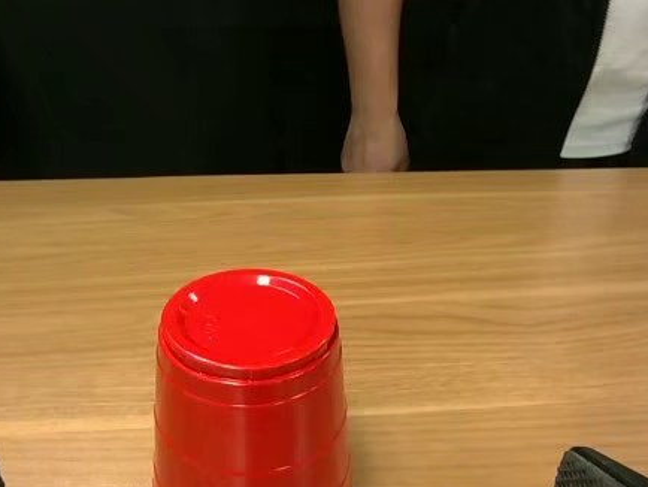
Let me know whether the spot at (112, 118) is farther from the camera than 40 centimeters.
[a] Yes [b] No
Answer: [a]
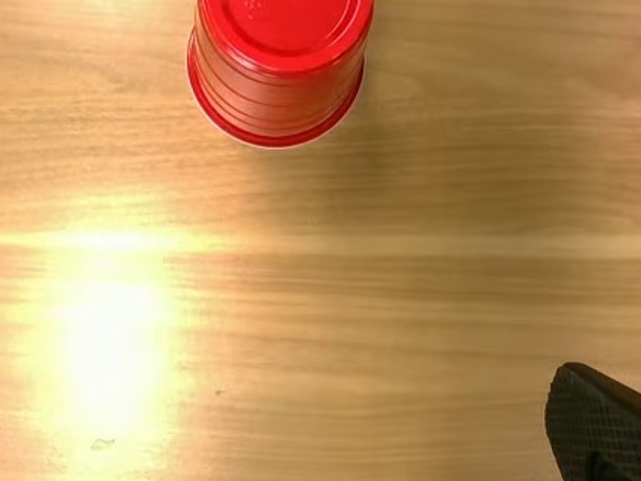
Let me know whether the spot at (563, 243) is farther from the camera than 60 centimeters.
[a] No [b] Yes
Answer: [a]
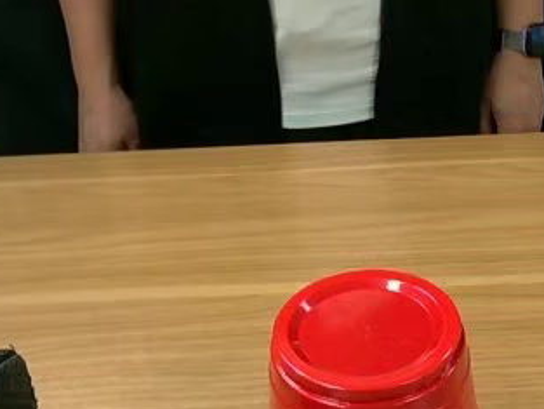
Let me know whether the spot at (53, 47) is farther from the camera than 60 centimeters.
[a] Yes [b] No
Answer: [a]
